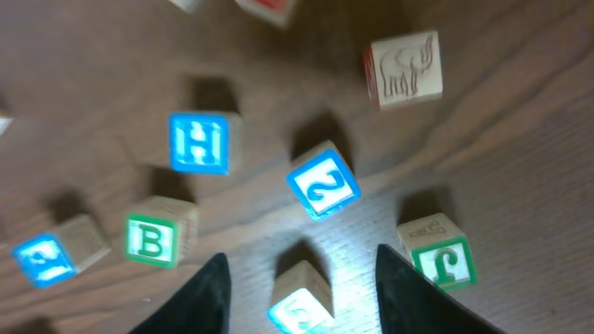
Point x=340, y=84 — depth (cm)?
roughly 17.6 centimeters
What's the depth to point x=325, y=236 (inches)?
roughly 7.7 inches
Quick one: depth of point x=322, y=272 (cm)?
roughly 20.1 centimeters
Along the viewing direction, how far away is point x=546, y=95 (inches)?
roughly 6.7 inches
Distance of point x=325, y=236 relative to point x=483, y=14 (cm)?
roughly 15.6 centimeters
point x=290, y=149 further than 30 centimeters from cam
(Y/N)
N
